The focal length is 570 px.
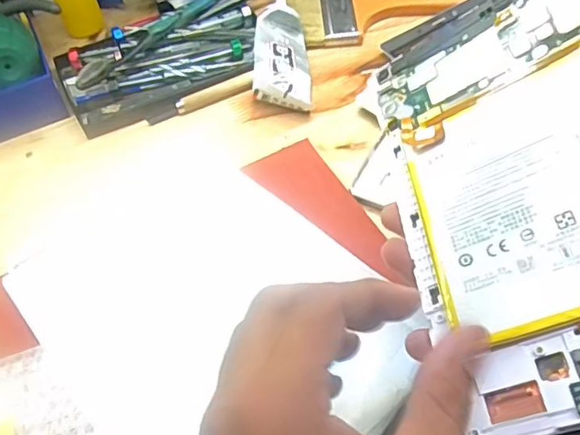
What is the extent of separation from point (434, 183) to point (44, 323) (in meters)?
0.236

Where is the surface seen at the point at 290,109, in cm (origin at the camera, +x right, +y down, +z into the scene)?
(0.0, -8.4, 44.4)

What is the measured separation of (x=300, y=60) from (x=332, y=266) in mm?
195

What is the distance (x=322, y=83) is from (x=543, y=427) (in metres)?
0.324

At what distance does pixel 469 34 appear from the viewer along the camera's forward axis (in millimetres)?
294

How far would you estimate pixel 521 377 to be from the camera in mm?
212

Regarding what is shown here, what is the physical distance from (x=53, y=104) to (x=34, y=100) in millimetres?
14

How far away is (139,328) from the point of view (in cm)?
33.5

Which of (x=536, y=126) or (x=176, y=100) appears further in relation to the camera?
(x=176, y=100)

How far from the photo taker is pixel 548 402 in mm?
202

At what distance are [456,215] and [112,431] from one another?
202mm

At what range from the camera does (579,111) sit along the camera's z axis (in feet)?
0.781

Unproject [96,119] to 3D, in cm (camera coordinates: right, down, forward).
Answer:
(-15.0, -7.6, 43.8)

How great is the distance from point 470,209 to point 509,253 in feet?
0.091

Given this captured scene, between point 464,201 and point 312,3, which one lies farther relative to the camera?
point 312,3

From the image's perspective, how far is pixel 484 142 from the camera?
260mm

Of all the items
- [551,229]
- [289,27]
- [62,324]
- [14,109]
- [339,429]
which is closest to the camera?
[339,429]

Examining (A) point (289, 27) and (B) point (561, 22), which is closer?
(B) point (561, 22)

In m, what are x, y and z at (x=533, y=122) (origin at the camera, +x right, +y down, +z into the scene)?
(0.105, -0.041, 0.250)

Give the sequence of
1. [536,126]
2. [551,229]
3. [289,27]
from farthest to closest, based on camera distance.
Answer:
[289,27], [536,126], [551,229]

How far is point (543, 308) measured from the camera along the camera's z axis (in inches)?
8.33

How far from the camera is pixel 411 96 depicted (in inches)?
11.85

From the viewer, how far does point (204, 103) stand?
448mm
